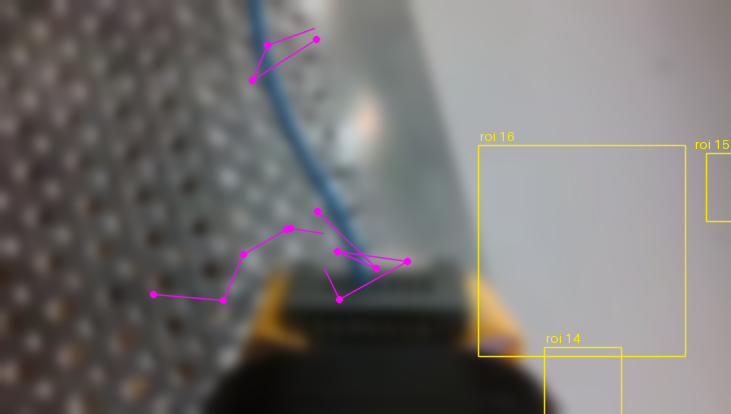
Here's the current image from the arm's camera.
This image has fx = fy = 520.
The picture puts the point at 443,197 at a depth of 10 inches.
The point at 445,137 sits 11 inches from the camera.
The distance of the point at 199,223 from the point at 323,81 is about 4 inches.
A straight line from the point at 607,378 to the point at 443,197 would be 6 inches long.
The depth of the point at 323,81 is 10 inches.
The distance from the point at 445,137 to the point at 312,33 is 3 inches.
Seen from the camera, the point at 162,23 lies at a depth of 10 inches.
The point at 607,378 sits 11 inches from the camera.
